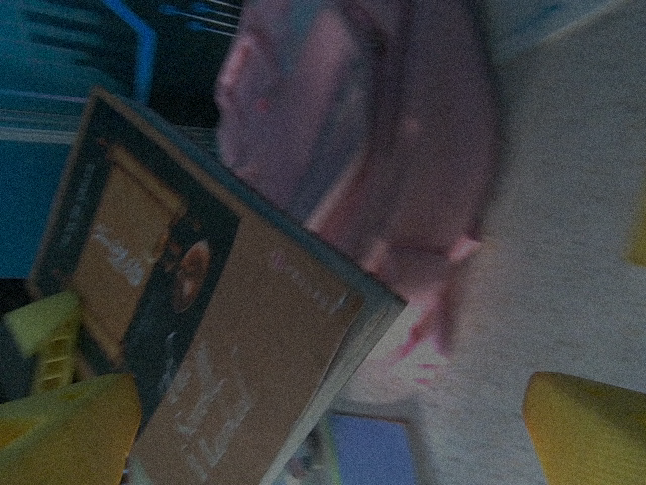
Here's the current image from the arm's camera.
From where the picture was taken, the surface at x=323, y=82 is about thirty centimetres away.
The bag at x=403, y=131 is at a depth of twenty-one centimetres.
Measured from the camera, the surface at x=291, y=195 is thirty-seven centimetres away.
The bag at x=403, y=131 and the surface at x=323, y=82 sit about twelve centimetres from each other.
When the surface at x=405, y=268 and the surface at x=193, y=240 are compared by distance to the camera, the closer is the surface at x=193, y=240.
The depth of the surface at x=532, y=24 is twenty-one centimetres.
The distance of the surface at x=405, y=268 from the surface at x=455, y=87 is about ten centimetres.
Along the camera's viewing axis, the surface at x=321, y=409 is fifteen centimetres out.
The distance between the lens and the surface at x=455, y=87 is twenty-two centimetres.
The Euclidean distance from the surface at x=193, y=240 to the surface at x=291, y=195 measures twenty centimetres.
